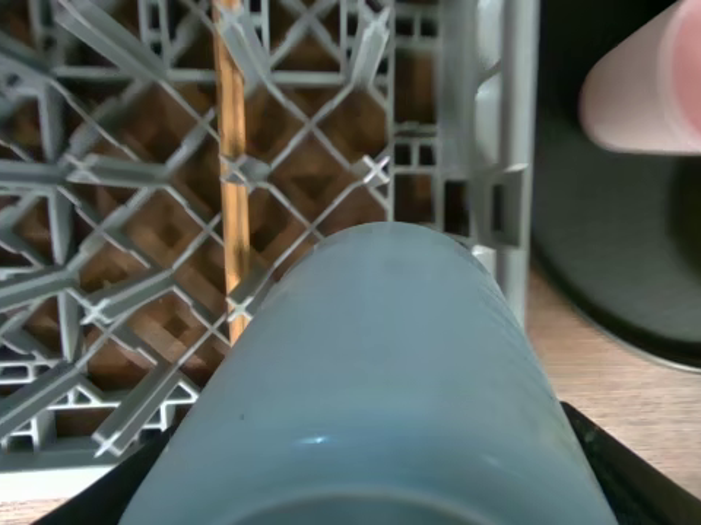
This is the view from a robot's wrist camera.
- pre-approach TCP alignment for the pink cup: right 0.133 metres / up 0.051 metres
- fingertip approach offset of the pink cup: 0.139 metres
